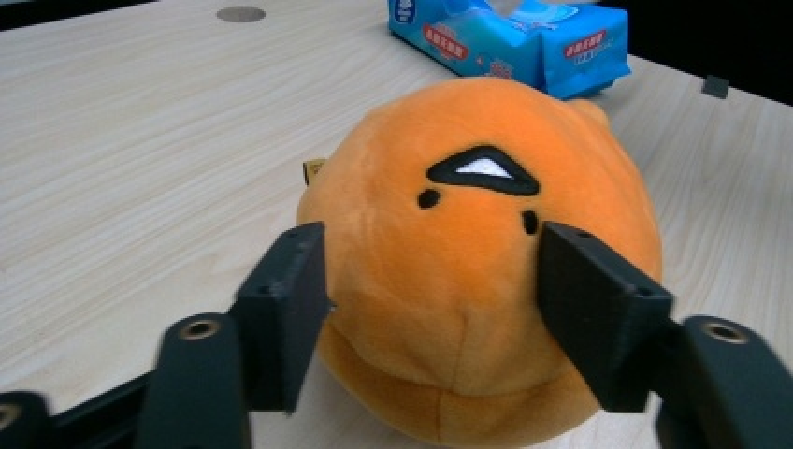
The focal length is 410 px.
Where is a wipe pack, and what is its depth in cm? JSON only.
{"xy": [554, 47], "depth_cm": 29.5}
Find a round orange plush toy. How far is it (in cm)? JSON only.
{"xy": [479, 159], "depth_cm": 9.7}
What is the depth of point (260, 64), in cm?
35.0
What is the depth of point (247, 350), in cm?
6.8
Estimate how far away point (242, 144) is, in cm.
26.8
